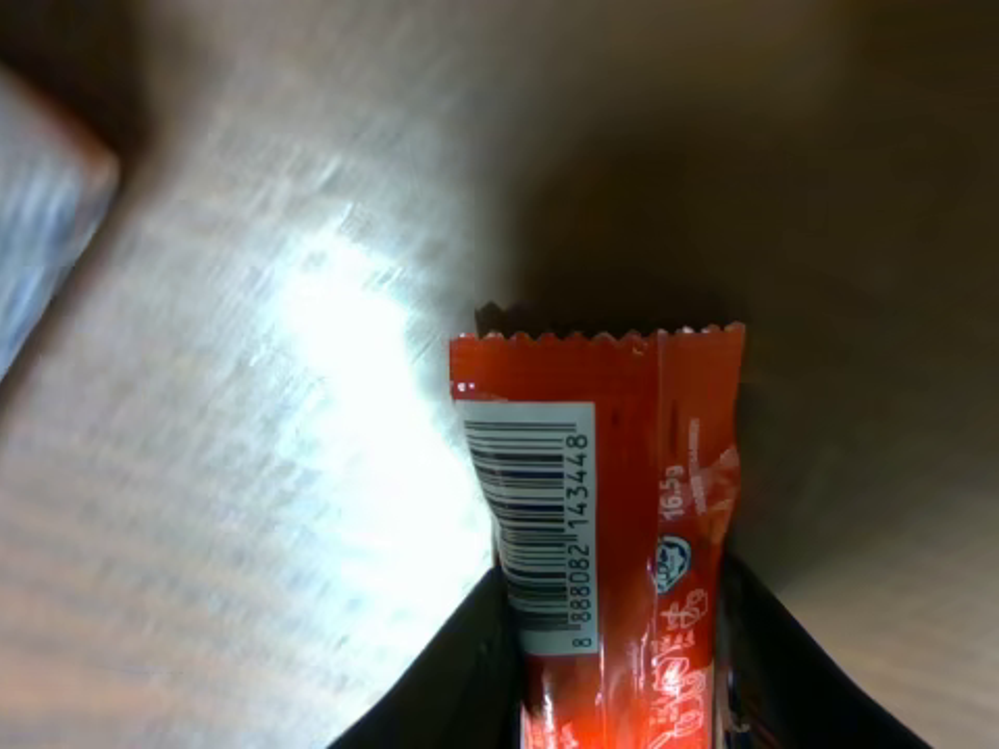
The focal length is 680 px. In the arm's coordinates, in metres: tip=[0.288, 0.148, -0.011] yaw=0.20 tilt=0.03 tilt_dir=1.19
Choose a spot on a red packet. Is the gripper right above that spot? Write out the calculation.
Red packet: pixel (596, 415)
Spot straight below the gripper: (600, 619)
Offset right in the picture ~ 0.000 m
Offset up in the picture ~ 0.036 m
Picture right, in the arm's axes = (cos(yaw), sin(yaw)) = (cos(0.20), sin(0.20)) = (0.980, 0.199)
Picture up, in the arm's axes = (-sin(yaw), cos(yaw)) = (-0.199, 0.980)
Move = offset right * picture right + offset up * picture up = 0.000 * (0.980, 0.199) + 0.036 * (-0.199, 0.980) = (-0.007, 0.035) m
Goal = tip + move = (0.288, 0.148) + (-0.007, 0.035) = (0.281, 0.183) m
Distance to move = sqrt((-0.007)**2 + 0.035**2) = 0.036 m
Lined up (within 0.02 m)? 0.036 >= 0.02, so no
